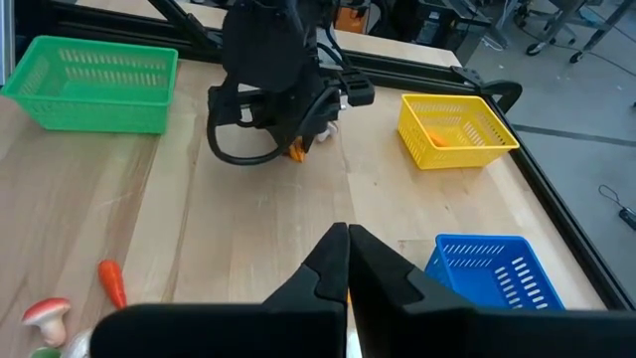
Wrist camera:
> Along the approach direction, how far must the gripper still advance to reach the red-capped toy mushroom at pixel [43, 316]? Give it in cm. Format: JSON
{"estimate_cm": 8.7}
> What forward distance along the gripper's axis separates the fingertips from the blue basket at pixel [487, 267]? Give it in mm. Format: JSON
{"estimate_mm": 217}
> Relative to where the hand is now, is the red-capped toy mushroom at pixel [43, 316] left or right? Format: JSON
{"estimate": "left"}
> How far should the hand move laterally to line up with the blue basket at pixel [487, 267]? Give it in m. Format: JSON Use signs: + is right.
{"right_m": 0.183}
